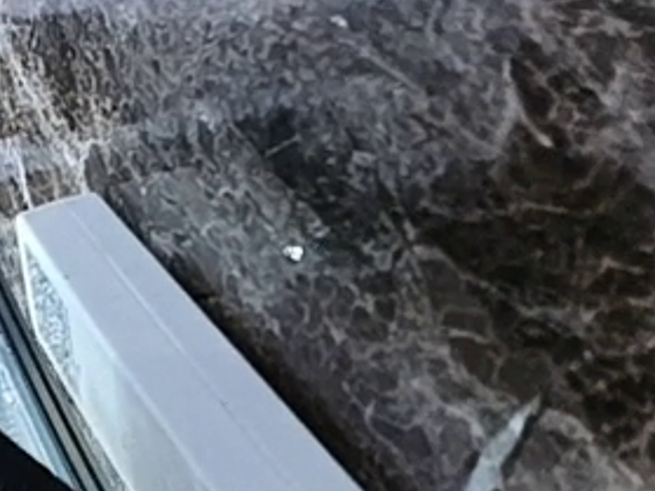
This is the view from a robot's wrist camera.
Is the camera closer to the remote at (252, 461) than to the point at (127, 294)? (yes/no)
Yes.

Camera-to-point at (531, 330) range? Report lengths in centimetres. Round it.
I'd say 8 centimeters.

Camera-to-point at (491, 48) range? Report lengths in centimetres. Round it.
The point at (491, 48) sits about 7 centimeters away.

